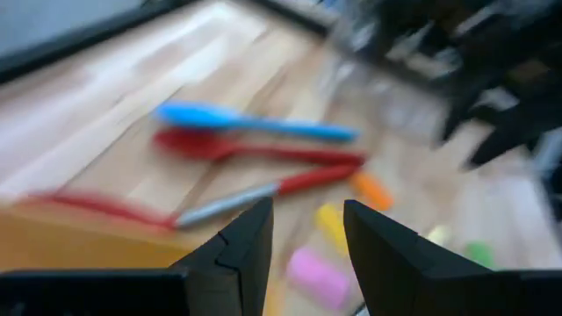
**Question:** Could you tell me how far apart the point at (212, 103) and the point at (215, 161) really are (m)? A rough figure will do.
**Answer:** Around 0.11 metres.

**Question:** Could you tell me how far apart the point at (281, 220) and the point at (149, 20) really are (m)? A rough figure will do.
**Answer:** Around 0.44 metres.

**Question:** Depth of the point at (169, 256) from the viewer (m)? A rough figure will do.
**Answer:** Around 0.21 metres.

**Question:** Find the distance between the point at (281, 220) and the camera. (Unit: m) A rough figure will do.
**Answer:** Around 0.34 metres.

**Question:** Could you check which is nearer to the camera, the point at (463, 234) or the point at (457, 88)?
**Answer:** The point at (457, 88).

